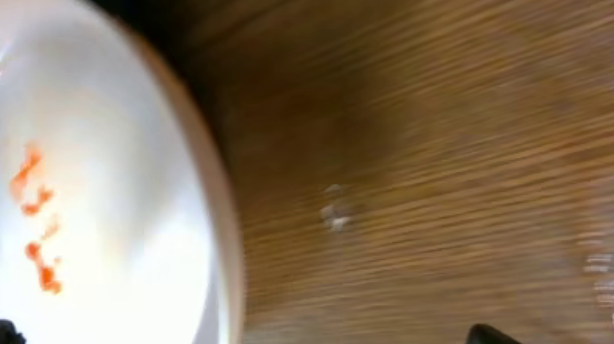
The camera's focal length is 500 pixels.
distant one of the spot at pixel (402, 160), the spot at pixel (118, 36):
The spot at pixel (402, 160)
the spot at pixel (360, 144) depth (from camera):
16.8 centimetres
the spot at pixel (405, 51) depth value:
15.8 centimetres
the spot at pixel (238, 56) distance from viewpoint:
17.6 centimetres
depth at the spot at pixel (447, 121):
15.8 centimetres
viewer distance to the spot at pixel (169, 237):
18.0 centimetres
